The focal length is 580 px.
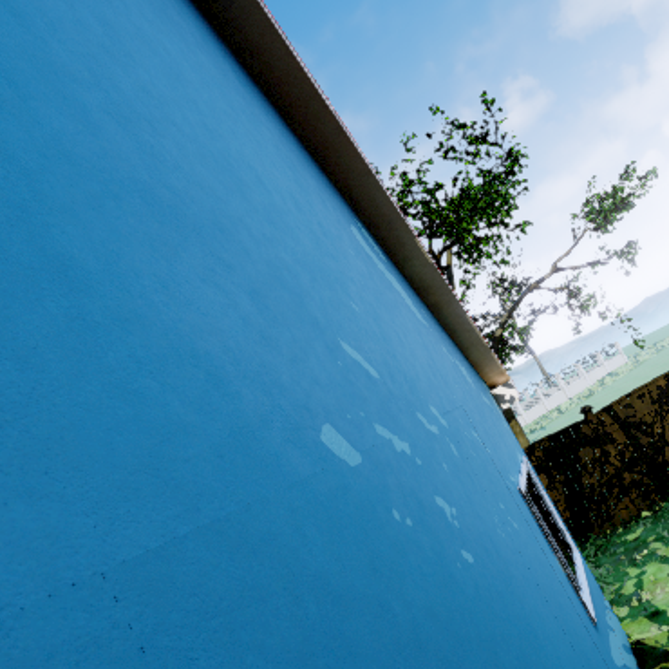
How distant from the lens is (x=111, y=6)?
7.64ft

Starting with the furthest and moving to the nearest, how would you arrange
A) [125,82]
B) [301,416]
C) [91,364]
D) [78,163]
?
[125,82] > [301,416] > [78,163] > [91,364]

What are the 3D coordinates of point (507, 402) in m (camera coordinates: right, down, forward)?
(2.30, 0.91, 7.31)

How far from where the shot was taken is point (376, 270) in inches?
173

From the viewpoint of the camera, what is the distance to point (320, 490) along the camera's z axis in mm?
1536

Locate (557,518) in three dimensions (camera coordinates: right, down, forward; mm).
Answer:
(2717, 2229, 6439)

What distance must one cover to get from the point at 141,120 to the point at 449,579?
1813 millimetres

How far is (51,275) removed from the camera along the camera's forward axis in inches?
44.7

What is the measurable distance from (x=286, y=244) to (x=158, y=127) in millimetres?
705

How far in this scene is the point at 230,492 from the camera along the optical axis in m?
1.19

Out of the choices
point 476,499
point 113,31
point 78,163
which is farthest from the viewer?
point 476,499

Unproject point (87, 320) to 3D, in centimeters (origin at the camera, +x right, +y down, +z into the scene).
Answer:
(-43, -1, 114)

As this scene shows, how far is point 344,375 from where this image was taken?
7.48 ft

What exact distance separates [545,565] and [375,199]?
323cm

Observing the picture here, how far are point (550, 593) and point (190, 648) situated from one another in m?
3.42

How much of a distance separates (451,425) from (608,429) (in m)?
9.12

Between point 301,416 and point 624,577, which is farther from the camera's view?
point 624,577

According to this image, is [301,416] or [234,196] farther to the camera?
[234,196]

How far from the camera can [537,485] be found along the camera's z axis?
21.4 ft

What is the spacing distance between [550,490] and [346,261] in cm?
992

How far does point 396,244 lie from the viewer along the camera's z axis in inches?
212

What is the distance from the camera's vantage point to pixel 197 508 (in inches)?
42.3
